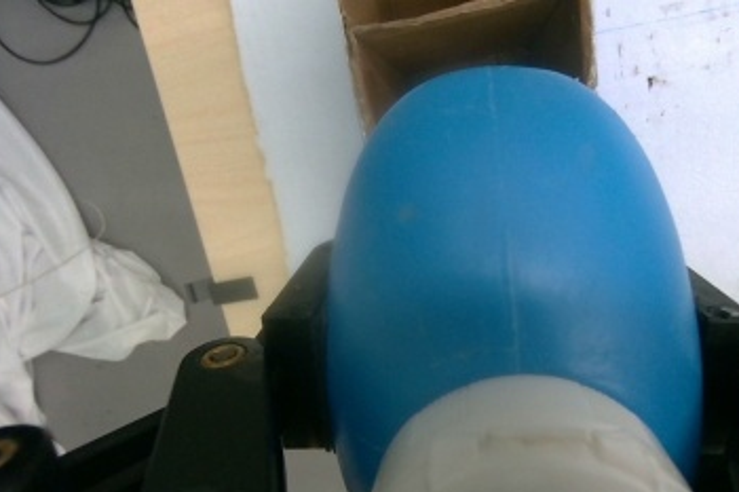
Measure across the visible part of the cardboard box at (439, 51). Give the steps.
True size: about 9.7 cm
Edges: (351, 67), (590, 25)
Size in pixels = sqrt((590 - 351)^2 + (67 - 25)^2) = 243 px
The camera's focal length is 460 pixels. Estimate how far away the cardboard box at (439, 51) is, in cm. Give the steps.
Depth = focal length * true size / size in pixels = 460 * 9.7 / 243 = 18.4 cm
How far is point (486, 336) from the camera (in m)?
0.065
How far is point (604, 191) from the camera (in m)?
0.072
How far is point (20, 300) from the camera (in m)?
1.081
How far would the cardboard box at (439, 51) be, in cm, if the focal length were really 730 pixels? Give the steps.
Depth = focal length * true size / size in pixels = 730 * 9.7 / 243 = 29.1 cm
